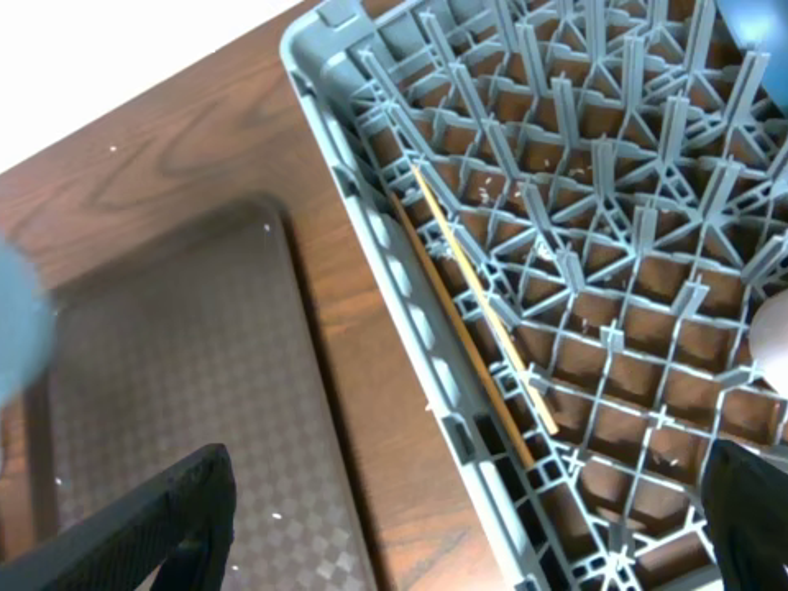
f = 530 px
(1) What is the depth gap between the gripper fingertips and the light-blue cup at pixel x=2, y=309, along the approach direction only? I need it in millimeters. Roughly is fine.
Solution: 149 mm
(2) Would the gripper have to move left or right to meet the light-blue cup at pixel x=2, y=309?
Solution: left
